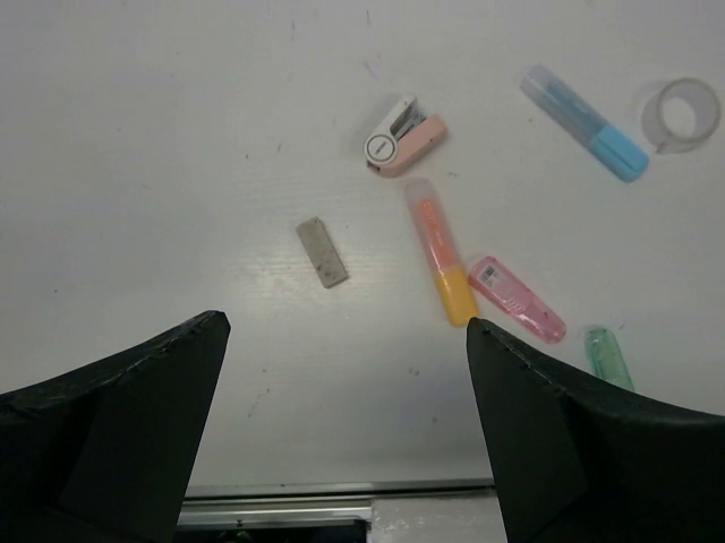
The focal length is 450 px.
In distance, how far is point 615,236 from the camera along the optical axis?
13.67 inches

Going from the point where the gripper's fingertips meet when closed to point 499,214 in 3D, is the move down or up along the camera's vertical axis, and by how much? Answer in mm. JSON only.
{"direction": "up", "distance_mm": 65}

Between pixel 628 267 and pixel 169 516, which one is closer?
pixel 169 516

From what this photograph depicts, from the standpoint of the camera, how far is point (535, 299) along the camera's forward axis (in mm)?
341

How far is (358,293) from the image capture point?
1.162 ft

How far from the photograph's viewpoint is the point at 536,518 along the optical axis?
9.0cm

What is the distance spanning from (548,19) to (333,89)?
0.614 feet

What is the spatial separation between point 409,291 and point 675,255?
0.210 metres

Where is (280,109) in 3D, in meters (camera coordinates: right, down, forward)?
(-0.068, -0.139, 0.370)

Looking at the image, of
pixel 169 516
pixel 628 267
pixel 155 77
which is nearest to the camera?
pixel 169 516

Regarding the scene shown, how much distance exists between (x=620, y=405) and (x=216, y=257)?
332 mm

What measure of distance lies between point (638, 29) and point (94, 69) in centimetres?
45.9

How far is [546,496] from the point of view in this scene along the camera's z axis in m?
0.085

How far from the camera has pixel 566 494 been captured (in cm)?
7.7

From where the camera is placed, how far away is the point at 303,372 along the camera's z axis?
351mm

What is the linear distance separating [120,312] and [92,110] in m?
0.177

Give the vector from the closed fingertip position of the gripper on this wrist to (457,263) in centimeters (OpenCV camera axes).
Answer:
(7.8, -2.6, 19.0)

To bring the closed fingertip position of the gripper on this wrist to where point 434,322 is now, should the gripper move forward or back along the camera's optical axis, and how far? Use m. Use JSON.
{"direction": "forward", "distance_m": 0.200}

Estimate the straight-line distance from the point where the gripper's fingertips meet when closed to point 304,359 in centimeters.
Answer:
21.3

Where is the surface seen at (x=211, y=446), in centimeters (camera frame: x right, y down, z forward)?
(-12.0, 13.6, 35.1)

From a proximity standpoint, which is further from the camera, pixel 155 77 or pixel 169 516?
pixel 155 77

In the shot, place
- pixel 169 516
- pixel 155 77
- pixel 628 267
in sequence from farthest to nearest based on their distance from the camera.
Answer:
1. pixel 155 77
2. pixel 628 267
3. pixel 169 516

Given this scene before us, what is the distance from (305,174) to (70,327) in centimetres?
23.1

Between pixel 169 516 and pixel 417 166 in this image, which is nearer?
pixel 169 516

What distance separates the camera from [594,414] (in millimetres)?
68

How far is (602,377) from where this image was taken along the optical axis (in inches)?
13.06

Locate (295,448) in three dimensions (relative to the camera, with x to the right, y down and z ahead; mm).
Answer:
(-53, 136, 347)
